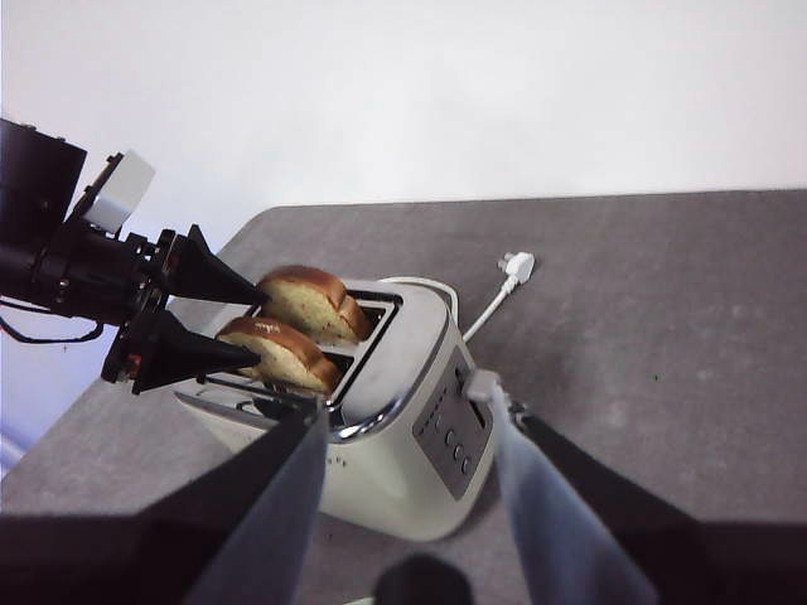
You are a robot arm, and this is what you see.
Relative to the jaws, the side-to-side position of the bread at (293, 359) is 9.1 centimetres to the left.
The bread at (293, 359) lies ahead of the gripper tips, along the gripper axis, by 27.4 centimetres.
In image space, the end effector points at the toaster after moving down.
With the gripper as reference, the brown crust at (267, 328) sits to the left.
The toaster lies at roughly 41.3 centimetres from the camera.
